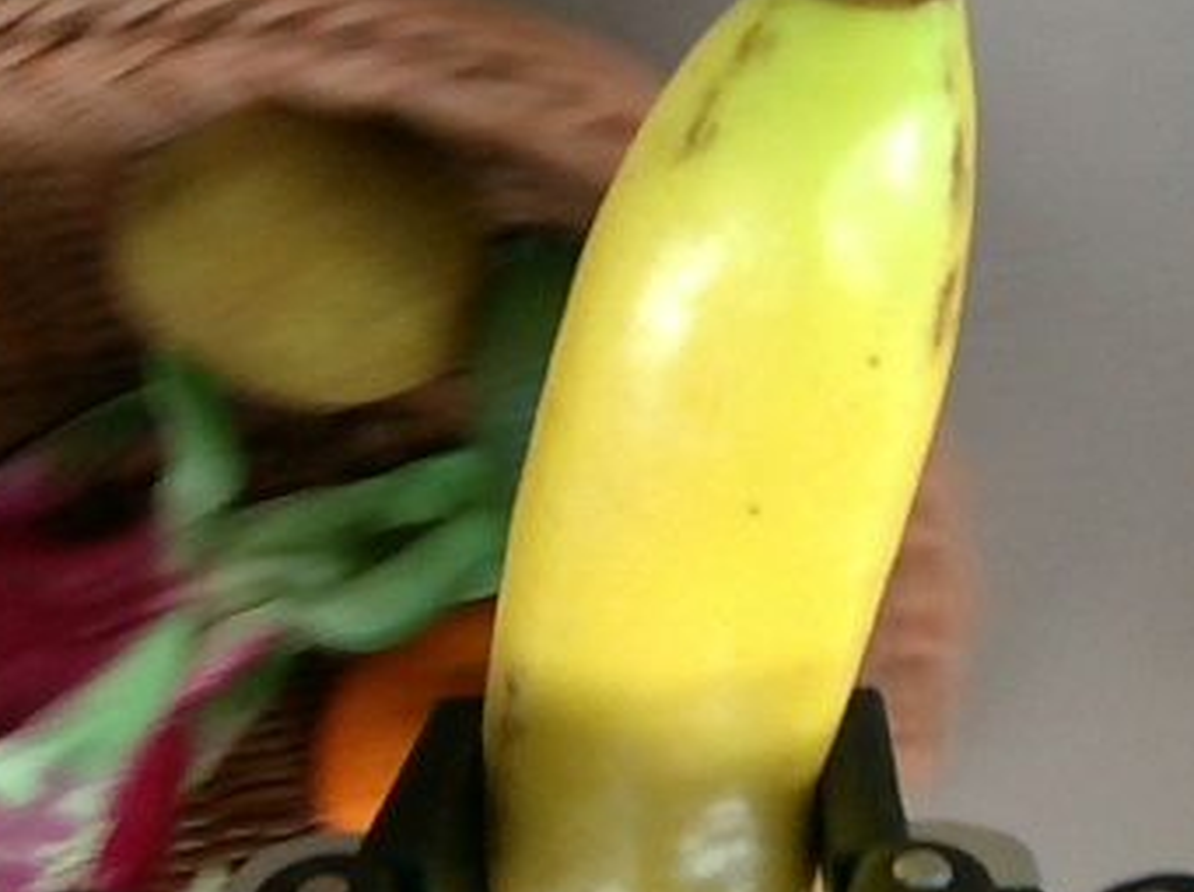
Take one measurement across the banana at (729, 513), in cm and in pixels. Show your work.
Real span ≈ 3.7 cm
Opposite edges: (522, 471), (893, 547)
Span in pixels = √((893 - 522)² + (547 - 471)²) = 379 px
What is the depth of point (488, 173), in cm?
26.8
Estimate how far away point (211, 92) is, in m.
0.249
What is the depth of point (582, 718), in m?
0.134
